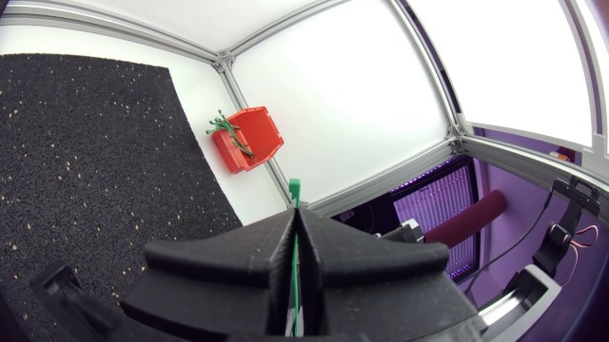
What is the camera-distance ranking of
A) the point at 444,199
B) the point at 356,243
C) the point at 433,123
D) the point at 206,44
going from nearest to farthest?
1. the point at 356,243
2. the point at 206,44
3. the point at 433,123
4. the point at 444,199

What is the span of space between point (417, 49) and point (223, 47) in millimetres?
767

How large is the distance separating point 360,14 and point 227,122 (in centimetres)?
66.5

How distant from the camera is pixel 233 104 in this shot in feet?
2.638

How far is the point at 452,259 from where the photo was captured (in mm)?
2542

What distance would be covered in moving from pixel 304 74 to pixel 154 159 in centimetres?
62.5

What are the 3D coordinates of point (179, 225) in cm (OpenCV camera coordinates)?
(-19.4, 11.9, 31.1)

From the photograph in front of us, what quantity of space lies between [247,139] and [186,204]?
417mm

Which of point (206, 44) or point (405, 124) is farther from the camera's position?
point (405, 124)

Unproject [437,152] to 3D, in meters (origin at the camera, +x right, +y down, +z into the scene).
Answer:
(0.565, -0.009, 0.728)

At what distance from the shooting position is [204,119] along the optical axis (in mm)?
553

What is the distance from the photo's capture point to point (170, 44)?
469 mm

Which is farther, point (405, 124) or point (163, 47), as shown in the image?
point (405, 124)

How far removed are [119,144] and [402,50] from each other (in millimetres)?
915

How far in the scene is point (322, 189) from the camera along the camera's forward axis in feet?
2.845

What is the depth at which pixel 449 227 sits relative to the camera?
1874 millimetres

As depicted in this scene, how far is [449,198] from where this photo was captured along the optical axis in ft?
7.739

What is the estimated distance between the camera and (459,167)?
220.6 cm

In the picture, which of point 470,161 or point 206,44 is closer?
point 206,44

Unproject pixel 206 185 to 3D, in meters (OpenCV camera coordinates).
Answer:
(-0.190, 0.067, 0.434)

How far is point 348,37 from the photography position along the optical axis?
2.375ft

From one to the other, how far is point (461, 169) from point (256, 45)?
2866 millimetres

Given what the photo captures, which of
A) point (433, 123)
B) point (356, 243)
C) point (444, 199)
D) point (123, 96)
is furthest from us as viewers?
point (444, 199)
